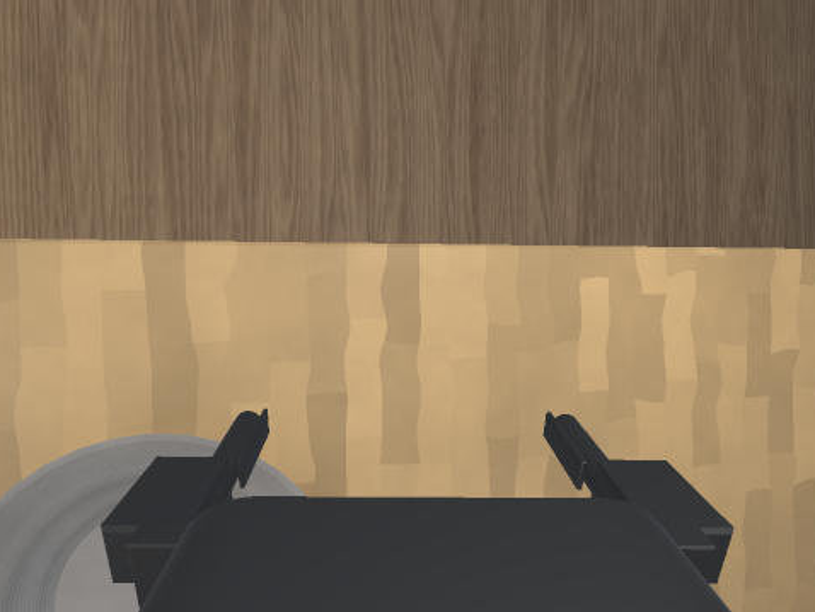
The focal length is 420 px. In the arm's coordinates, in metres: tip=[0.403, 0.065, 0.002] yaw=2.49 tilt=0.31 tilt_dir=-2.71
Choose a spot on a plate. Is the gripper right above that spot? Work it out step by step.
Plate: pixel (62, 532)
Spot straight below the gripper: (381, 385)
Error right in the image ≈ -0.140 m
Error up in the image ≈ -0.060 m
Image right, in the arm's axes = (cos(yaw), sin(yaw)) = (cos(2.49), sin(2.49)) = (-0.795, 0.606)
Image up, in the arm's axes = (-sin(yaw), cos(yaw)) = (-0.606, -0.795)
Move = error right · image right + error up · image up = -0.140 · (-0.795, 0.606) + (-0.060) · (-0.606, -0.795) = (0.148, -0.037) m
Goal = tip + move = (0.403, 0.065) + (0.148, -0.037) = (0.551, 0.028) m
Distance to move = √(0.148² + (-0.037)²) = 0.153 m
Lined up (within 0.02 m)? 0.153 ≥ 0.02, so no
